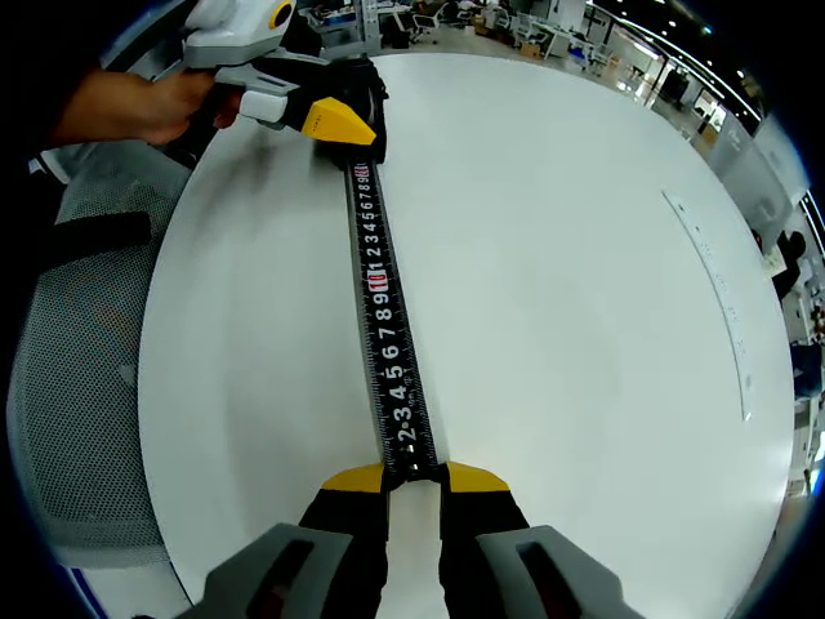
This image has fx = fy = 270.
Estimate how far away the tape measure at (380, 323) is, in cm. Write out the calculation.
True span ≈ 2.3 cm
Edges: (361, 327), (408, 319)
Apparent span = sqrt((408 - 361)^2 + (327 - 319)^2) = 48 px
Distance = focal length * true span / apparent span = 270 * 2.3 / 48 = 12.9 cm
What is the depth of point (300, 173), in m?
0.190
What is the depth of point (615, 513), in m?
0.111
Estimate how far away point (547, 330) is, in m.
0.148
